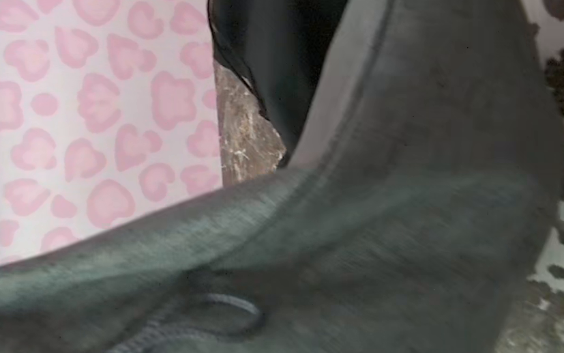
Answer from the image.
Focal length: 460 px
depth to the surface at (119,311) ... 5.0in
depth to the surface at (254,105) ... 21.1in
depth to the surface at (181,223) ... 4.7in
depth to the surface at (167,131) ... 29.2in
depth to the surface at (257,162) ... 21.4in
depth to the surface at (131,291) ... 5.0in
